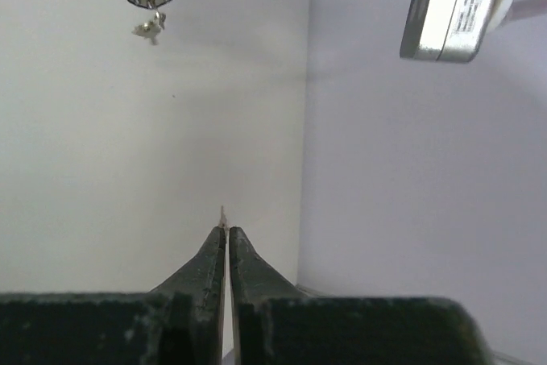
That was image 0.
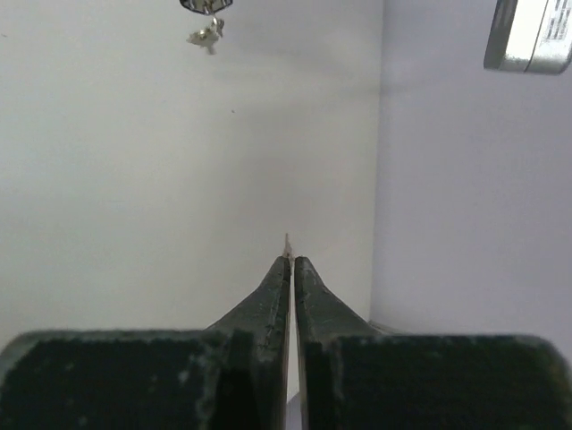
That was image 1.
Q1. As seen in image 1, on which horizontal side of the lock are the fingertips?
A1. Left

